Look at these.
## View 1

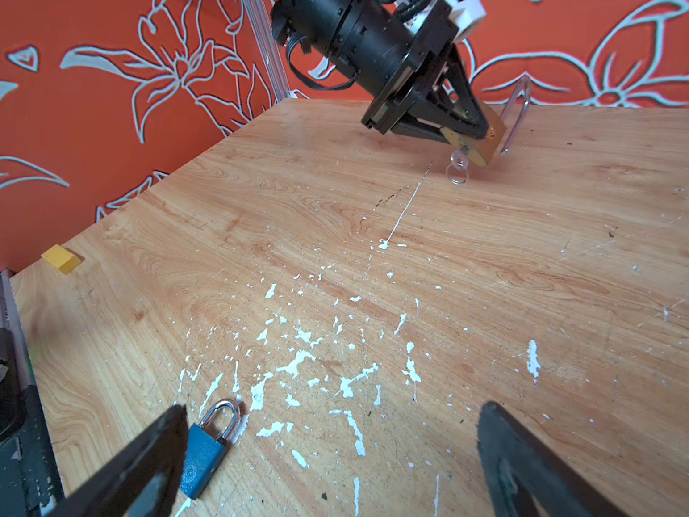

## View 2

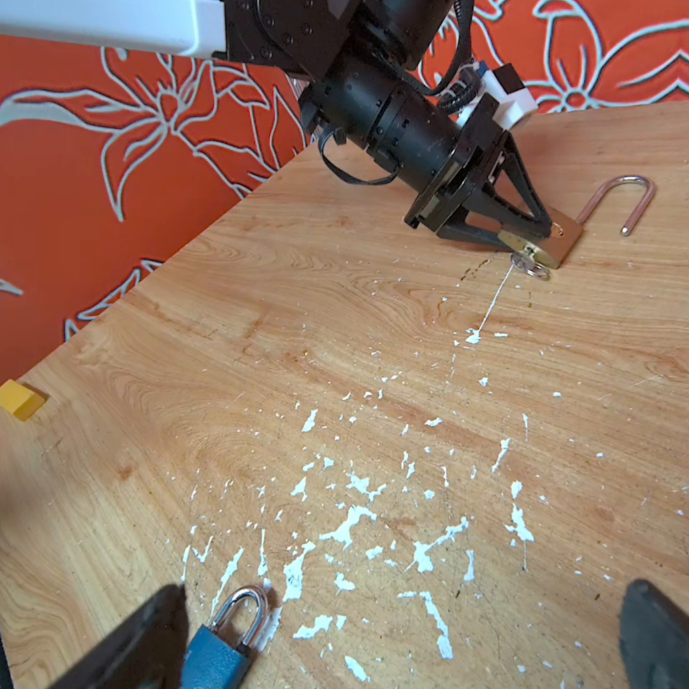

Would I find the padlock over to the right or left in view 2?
left
